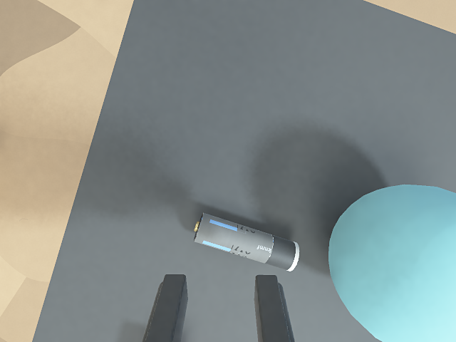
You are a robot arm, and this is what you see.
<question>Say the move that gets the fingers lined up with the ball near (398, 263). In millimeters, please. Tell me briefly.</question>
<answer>Move 58 mm to the right and 14 mm up.</answer>
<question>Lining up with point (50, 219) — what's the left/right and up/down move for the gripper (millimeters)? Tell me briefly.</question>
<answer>84 mm to the left and 2 mm up, roughly.</answer>
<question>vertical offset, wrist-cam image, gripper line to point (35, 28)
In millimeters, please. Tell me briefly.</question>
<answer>Estimate: 87 mm up.</answer>
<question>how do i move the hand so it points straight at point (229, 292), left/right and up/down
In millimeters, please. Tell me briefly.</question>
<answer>Slide 3 mm to the right and 37 mm down.</answer>
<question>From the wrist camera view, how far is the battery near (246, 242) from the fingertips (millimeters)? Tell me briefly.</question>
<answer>31 mm in a straight line.</answer>
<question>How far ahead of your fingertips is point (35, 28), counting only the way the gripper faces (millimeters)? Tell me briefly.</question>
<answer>Approximately 75 mm.</answer>
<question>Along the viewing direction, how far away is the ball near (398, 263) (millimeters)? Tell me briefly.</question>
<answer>The ball near (398, 263) sits about 83 mm away.</answer>
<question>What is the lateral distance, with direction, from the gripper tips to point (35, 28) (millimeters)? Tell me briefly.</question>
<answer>Close to 92 mm to the left.</answer>
